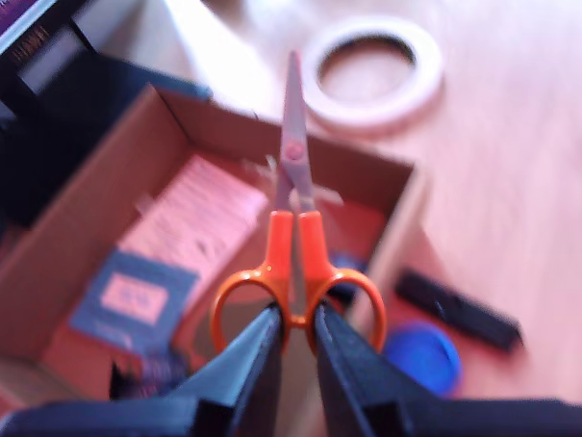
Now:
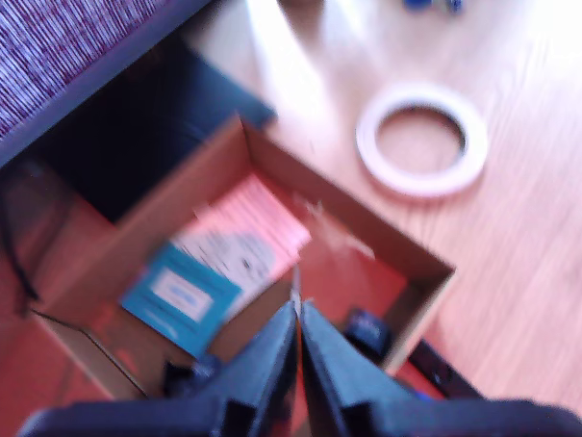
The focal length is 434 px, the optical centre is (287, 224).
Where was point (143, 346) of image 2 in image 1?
[99, 363]
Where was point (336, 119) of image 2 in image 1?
[273, 80]
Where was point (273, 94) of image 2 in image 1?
[204, 75]
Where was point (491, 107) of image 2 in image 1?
[435, 21]
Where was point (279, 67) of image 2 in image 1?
[207, 50]
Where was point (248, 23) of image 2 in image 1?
[170, 21]
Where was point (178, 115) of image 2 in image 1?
[109, 120]
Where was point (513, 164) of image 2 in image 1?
[475, 66]
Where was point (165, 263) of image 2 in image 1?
[114, 268]
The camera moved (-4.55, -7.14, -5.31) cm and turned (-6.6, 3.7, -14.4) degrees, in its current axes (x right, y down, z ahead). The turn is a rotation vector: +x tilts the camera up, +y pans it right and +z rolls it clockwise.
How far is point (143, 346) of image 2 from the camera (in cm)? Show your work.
Same point in image 1: (99, 363)
Lens distortion: small
Without the rotation = (99, 363) rotated by (6.6, -3.7, 14.4) degrees = (47, 259)
Disparity in x = 47 - 143 = -96 px
Pixels from centre = 47 - 287 = -240 px
Depth = (focal length · move right - pixels from centre · move ahead) / disparity = (434 · (-4.55) - (-240) · (-5.31)) / (-96) = (-1974.7 - 1274.4) / (-96) = -3249.1 / (-96) = 33.8 cm
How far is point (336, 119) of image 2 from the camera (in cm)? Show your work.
Same point in image 1: (273, 80)
Lens distortion: small
Without the rotation = (273, 80) rotated by (6.6, -3.7, 14.4) degrees = (288, 20)
Disparity in y = 20 - 119 = -99 px
Pixels from centre = 20 - 224 = -204 px
Depth = (focal length · move down - pixels from centre · move ahead) / disparity = (434 · (-7.14) - (-204) · (-5.31)) / (-99) = (-3098.76 - 1083.24) / (-99) = -4182 / (-99) = 42.2 cm
